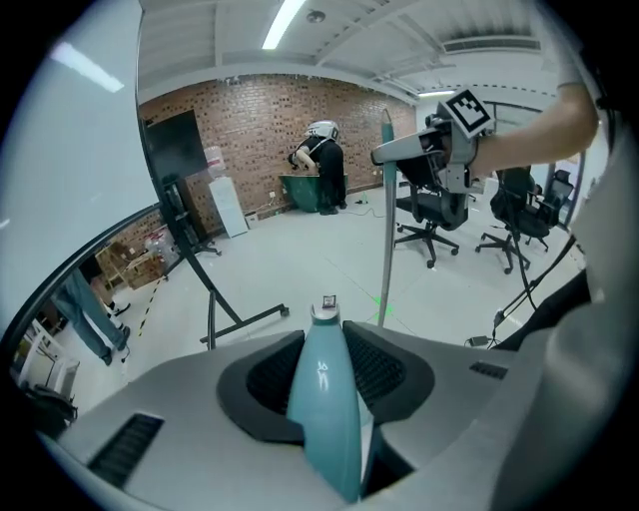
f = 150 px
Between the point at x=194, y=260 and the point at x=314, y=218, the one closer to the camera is the point at x=194, y=260.
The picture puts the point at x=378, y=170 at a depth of 3.32 m.
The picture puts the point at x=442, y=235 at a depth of 1.41 m.
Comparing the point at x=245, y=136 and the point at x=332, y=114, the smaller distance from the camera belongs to the point at x=245, y=136.
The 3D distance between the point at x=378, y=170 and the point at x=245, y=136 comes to 3.03 m.
